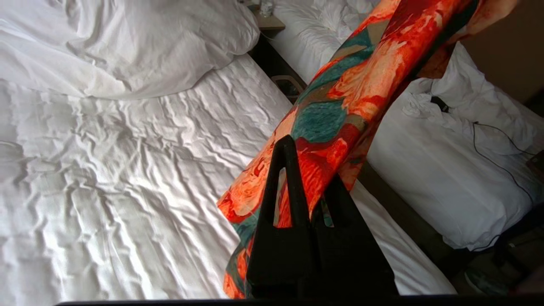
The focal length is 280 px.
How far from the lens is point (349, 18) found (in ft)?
5.078

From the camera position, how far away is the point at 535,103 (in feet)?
7.291

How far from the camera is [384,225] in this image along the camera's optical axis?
778 mm

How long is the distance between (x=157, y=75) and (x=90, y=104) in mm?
214

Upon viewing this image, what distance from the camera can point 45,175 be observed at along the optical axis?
636mm

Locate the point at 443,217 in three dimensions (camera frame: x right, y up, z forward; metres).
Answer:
(0.763, -0.273, 1.192)

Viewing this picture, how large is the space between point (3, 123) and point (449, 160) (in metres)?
1.512

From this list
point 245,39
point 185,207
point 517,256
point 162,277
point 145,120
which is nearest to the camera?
point 162,277

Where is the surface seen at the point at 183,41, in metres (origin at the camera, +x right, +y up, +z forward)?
(-0.283, 0.367, 0.877)

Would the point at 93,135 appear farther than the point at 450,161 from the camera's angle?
No

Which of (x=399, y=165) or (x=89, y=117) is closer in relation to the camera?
(x=89, y=117)

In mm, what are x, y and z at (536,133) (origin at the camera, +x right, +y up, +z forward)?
(1259, 105, 1275)

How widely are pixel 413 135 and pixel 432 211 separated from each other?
357 millimetres

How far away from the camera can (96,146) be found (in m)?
0.724

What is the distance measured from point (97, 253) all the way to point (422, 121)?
132.3 centimetres

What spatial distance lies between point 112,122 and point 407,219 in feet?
4.646

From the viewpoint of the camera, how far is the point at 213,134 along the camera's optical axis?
860mm

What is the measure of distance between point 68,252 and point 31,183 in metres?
0.200

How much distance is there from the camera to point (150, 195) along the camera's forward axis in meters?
0.674

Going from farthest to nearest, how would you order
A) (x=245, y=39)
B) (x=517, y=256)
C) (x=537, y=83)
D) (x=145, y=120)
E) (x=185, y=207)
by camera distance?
(x=537, y=83), (x=517, y=256), (x=245, y=39), (x=145, y=120), (x=185, y=207)

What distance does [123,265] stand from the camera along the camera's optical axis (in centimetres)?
55.8

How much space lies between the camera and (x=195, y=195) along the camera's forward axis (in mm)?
703

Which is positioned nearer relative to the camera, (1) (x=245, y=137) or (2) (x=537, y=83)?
(1) (x=245, y=137)
